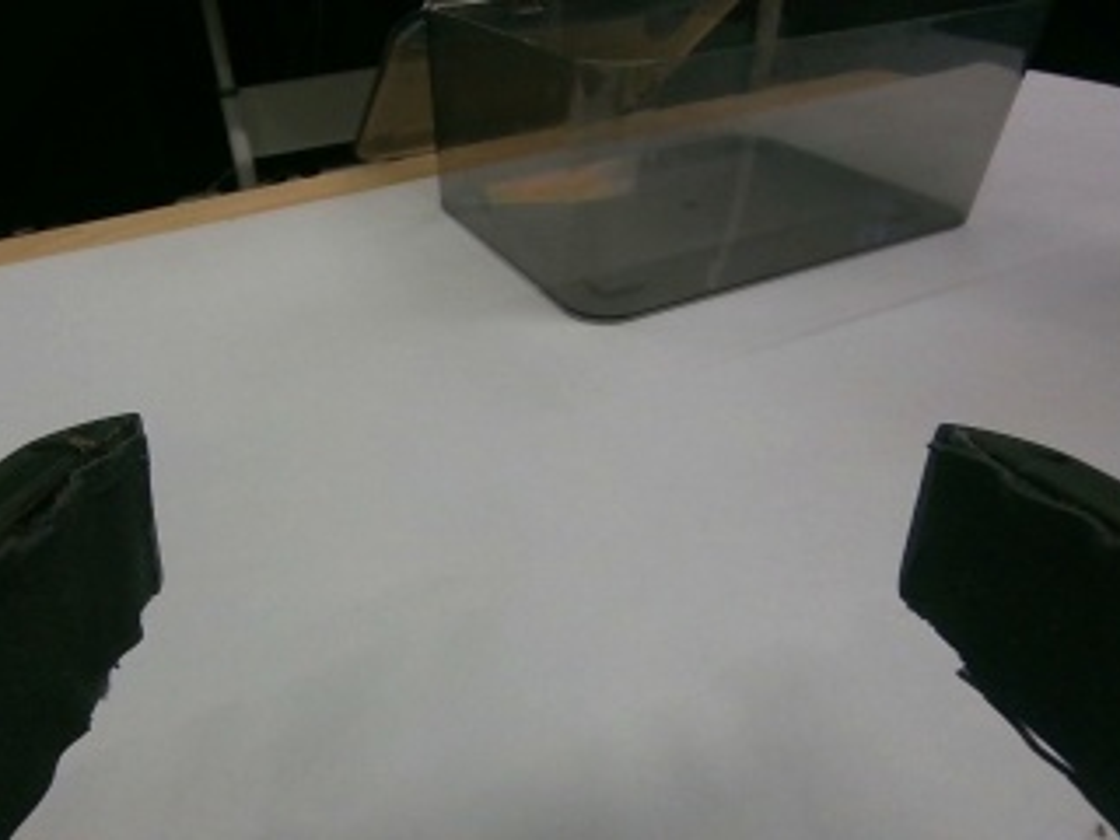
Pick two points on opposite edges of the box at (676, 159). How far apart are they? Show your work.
Real size ~ 25.0 cm
Endpoints: (442, 159), (988, 159)
Size in the image = 988 - 442 = 546 px
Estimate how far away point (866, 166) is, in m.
0.311
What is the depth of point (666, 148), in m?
0.267
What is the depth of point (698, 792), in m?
0.155
